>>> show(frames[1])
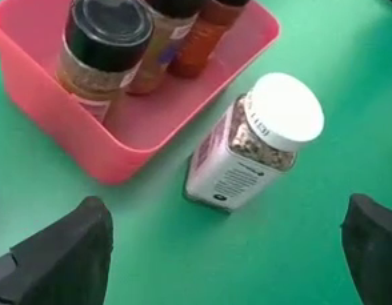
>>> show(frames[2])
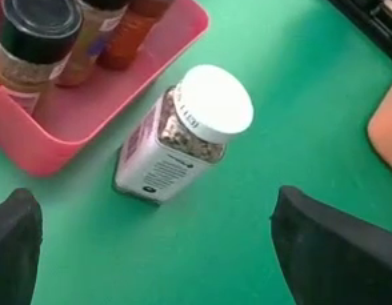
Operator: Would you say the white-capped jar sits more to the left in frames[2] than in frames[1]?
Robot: Yes
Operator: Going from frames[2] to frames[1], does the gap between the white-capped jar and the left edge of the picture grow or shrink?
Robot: Grow
